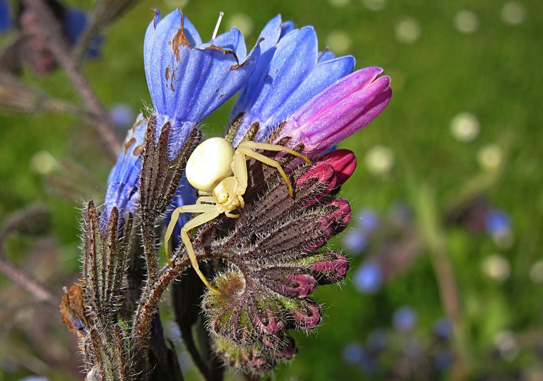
(1) What is the depth value of the pale yellow spider located at 219,186 in centimeters? Reply in plain English.
Solution: About 11.4 centimetres.
(2) the depth at the flower head located at 278,264 in centimeters? Reply in plain English.
Solution: Roughly 11.6 centimetres.
(3) How far is the magenta flower bud located at 339,110 from where the picture was taken in centimeters? Reply in plain English.
Solution: Estimated at 11.3 centimetres.
